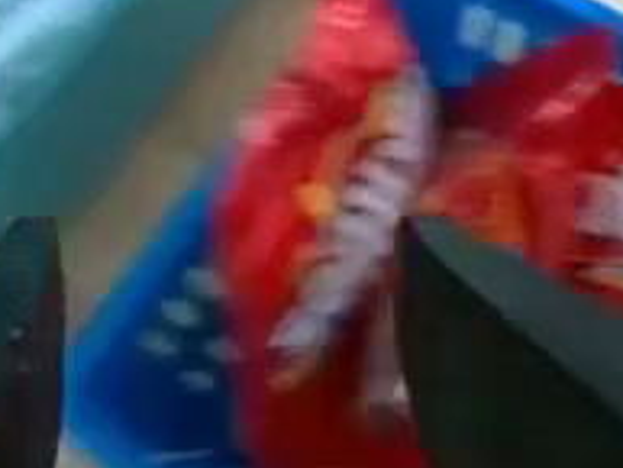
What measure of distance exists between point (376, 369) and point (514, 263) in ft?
0.312

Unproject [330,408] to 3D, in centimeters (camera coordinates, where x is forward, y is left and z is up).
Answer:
(19.2, -0.3, -3.0)

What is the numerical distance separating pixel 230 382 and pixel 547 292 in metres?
0.132

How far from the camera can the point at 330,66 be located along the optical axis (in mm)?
176

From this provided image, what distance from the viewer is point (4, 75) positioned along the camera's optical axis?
233 millimetres

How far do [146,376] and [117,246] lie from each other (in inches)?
2.24

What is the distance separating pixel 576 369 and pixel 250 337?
0.099 meters

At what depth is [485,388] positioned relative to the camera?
0.090 m

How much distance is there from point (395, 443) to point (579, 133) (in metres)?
0.066

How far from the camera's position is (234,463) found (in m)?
0.212

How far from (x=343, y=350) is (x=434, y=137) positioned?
42mm

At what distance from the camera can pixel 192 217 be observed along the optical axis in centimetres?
18.3

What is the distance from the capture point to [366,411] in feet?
0.639

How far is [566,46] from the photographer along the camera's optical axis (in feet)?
0.599

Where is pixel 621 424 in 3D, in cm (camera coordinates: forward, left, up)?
(7.2, -1.9, -1.2)

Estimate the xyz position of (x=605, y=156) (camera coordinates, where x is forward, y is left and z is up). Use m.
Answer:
(0.175, -0.046, 0.013)

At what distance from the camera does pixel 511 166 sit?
0.561 feet

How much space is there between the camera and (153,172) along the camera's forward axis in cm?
24.6
